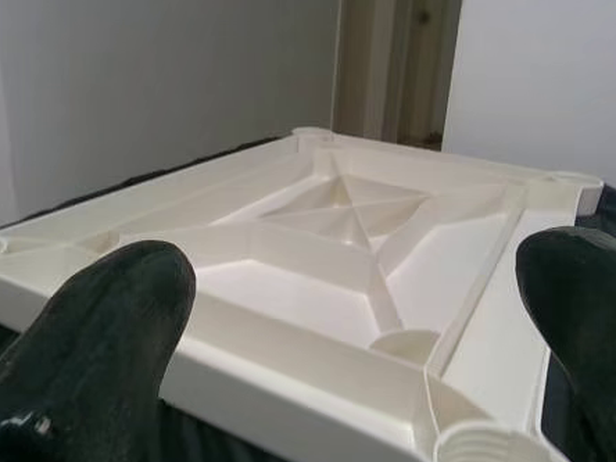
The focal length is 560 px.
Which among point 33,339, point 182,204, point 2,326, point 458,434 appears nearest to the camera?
point 33,339

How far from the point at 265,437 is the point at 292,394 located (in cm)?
2.1

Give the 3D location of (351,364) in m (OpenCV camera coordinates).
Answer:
(0.018, 0.056, 0.238)

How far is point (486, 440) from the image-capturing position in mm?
192

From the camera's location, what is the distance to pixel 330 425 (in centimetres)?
21.0

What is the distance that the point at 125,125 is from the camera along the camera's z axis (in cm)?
85.7

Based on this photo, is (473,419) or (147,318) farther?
(473,419)

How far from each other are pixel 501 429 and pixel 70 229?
0.274 m

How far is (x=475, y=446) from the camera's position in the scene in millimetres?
191

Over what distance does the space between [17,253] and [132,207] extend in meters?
0.109

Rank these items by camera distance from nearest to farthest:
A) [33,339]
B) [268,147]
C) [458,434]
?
[33,339], [458,434], [268,147]

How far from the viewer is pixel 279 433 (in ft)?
0.725

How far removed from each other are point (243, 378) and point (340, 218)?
0.228 m

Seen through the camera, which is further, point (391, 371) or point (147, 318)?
point (391, 371)

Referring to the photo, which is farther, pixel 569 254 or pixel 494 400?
pixel 494 400

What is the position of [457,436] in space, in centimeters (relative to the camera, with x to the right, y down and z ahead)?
(5.0, 6.9, 19.3)

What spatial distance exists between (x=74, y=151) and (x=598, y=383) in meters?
0.848

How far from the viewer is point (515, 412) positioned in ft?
0.705

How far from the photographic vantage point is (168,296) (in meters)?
0.090

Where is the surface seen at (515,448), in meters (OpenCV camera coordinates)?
(0.068, 0.072, 0.189)

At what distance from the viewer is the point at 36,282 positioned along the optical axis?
0.282 metres

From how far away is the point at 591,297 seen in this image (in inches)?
3.23

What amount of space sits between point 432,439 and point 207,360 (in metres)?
0.095
